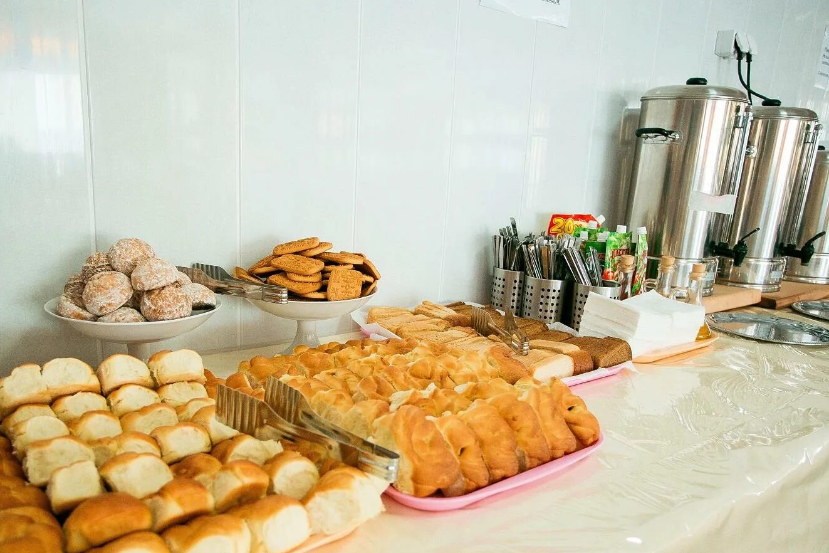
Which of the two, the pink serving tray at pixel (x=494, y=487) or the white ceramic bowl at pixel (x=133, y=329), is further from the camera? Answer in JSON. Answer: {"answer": "white ceramic bowl"}
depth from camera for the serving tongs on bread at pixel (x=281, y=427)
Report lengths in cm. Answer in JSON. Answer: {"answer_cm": 72.5}
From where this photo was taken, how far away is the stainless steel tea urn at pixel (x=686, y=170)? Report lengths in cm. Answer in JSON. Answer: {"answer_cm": 161.3}
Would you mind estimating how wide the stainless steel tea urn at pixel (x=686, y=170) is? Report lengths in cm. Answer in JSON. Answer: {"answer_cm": 23.6}
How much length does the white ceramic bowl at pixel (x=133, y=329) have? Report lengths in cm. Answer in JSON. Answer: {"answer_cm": 19.9}
